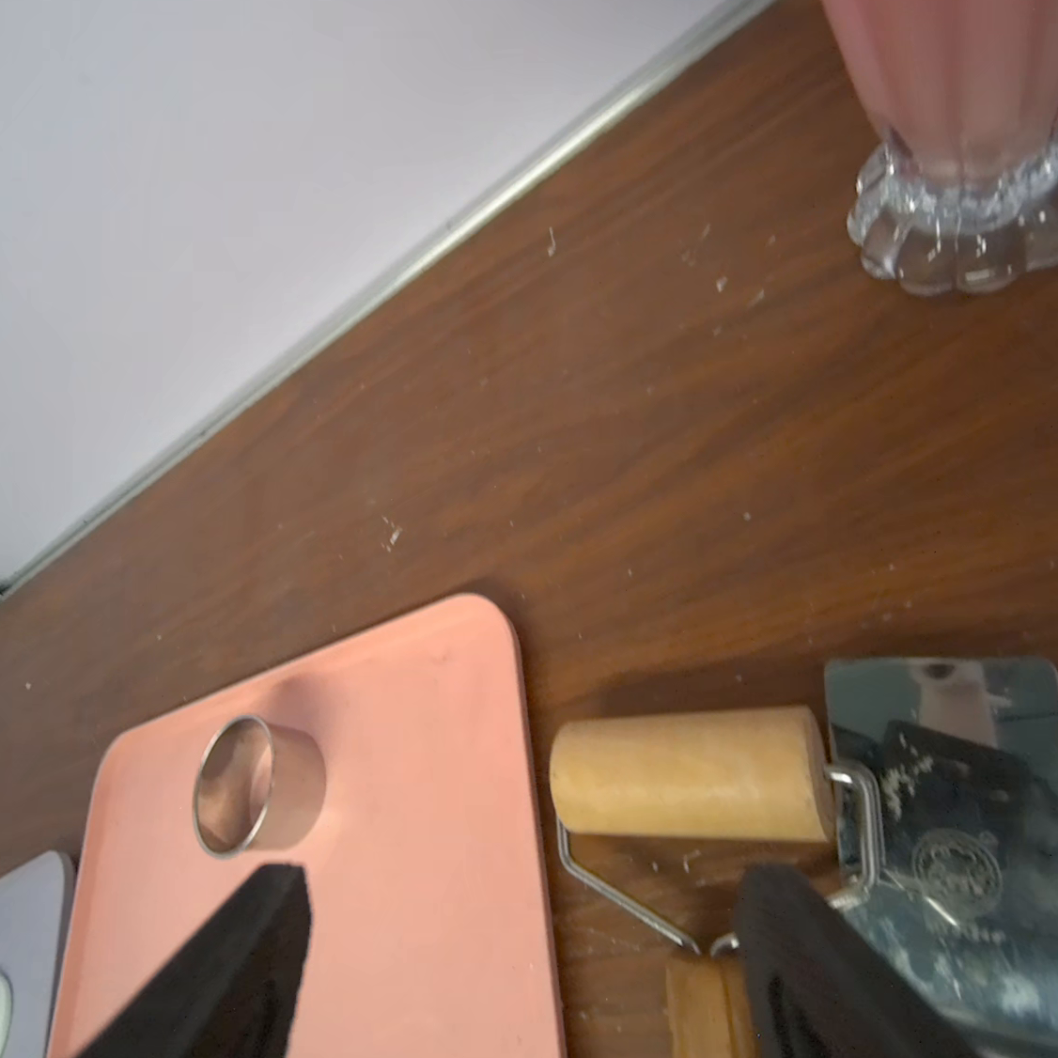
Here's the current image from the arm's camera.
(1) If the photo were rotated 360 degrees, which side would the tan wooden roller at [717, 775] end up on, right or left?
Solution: right
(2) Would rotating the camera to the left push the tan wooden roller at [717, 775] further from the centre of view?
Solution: yes
